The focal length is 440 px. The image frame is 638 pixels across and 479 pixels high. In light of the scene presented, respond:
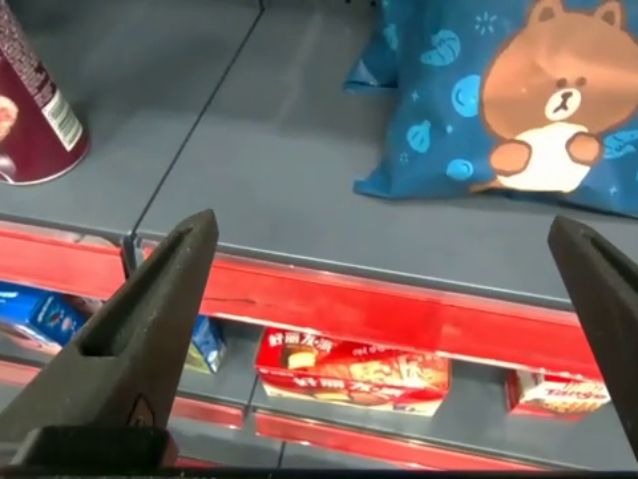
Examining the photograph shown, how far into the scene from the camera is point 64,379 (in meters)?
0.074

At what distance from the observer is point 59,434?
0.209 ft

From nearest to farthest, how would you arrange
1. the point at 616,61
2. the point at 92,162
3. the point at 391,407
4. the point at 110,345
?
the point at 110,345 → the point at 616,61 → the point at 92,162 → the point at 391,407

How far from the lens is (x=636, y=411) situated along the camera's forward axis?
8.1 cm

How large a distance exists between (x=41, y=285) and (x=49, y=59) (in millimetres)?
207

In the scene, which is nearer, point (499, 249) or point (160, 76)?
point (499, 249)

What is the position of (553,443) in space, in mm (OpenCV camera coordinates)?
(321, 280, 569)

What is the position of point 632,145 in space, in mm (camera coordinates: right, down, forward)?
(173, -52, 226)

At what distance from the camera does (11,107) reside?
266 millimetres

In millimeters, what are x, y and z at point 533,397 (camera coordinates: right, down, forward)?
(273, 201, 533)

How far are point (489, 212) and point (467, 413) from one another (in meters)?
0.422

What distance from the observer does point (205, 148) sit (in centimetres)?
32.2

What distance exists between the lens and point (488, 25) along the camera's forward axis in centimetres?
19.8

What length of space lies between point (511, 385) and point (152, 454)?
0.624 meters

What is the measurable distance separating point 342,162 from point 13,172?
21.4cm

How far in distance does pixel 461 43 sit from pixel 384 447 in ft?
1.805

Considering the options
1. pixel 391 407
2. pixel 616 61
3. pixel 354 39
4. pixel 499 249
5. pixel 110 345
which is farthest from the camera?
pixel 391 407

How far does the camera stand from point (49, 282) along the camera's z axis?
304 millimetres

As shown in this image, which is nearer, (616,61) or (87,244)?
(616,61)

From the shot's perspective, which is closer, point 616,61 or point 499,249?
point 616,61

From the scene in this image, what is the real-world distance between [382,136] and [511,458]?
0.494m

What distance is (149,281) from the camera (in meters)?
0.097

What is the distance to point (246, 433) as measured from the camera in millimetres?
701
